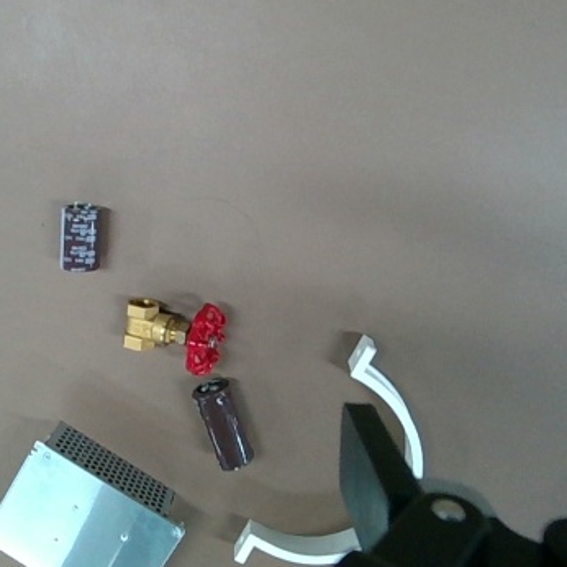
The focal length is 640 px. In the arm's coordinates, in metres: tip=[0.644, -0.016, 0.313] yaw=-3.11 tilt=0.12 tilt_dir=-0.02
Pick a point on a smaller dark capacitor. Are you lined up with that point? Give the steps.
Smaller dark capacitor: at (79, 236)
Going straight down, the gripper lands at: (229, 244)
Error right in the picture ≈ -0.108 m
Error up in the picture ≈ 0.010 m
Picture right, in the arm's axes = (cos(yaw), sin(yaw)) = (cos(-3.11), sin(-3.11)) = (-1.000, -0.032)
Picture up, in the arm's axes = (-sin(yaw), cos(yaw)) = (0.032, -1.000)
Move = error right · picture right + error up · picture up = -0.108 · (-1.000, -0.032) + 0.010 · (0.032, -1.000) = (0.108, -0.007) m
Target = tip + move = (0.644, -0.016) + (0.108, -0.007) = (0.752, -0.023) m
Distance to move = √(0.108² + (-0.007)²) = 0.108 m
Lined up (within 0.02 m)? 0.108 ≥ 0.02, so no
